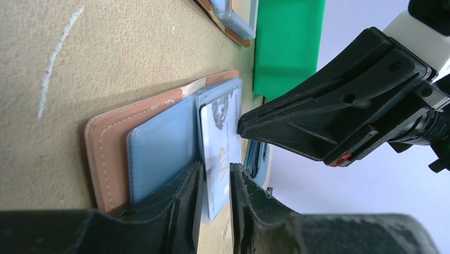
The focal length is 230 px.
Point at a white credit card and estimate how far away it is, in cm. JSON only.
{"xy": [221, 112], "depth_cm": 15.6}
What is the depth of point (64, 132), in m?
0.07
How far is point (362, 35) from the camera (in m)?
0.17
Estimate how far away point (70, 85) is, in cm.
6.8
